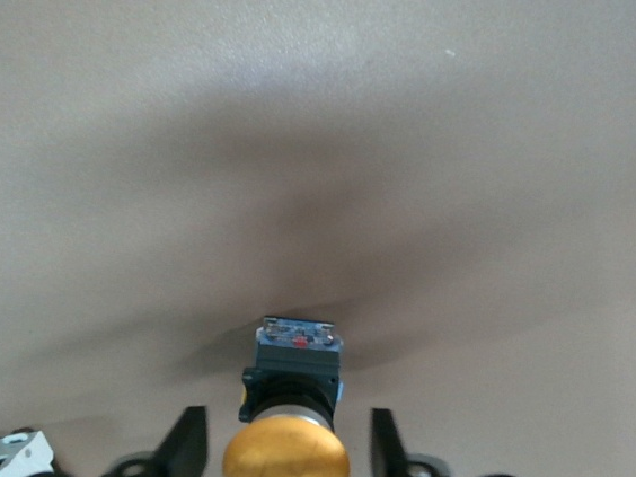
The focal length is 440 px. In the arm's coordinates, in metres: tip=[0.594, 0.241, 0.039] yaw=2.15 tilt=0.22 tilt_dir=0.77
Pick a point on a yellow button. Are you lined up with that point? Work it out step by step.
Yellow button: at (286, 468)
Where the gripper would land: (292, 431)
Offset right in the image ~ -0.001 m
Offset up in the image ~ 0.015 m (measured parallel to the ground, though from here the point appears below the landing spot)
Image right, in the arm's axes = (cos(yaw), sin(yaw)) = (cos(2.15), sin(2.15)) = (-0.547, 0.837)
Image up, in the arm's axes = (-sin(yaw), cos(yaw)) = (-0.837, -0.547)
Move = offset right * image right + offset up * image up = -0.001 * (-0.547, 0.837) + 0.015 * (-0.837, -0.547) = (-0.012, -0.009) m
New position = tip + move = (0.594, 0.241) + (-0.012, -0.009) = (0.582, 0.232) m
Distance to move = sqrt((-0.012)**2 + (-0.009)**2) = 0.015 m
Lined up (within 0.02 m)? 0.015 < 0.02, so yes
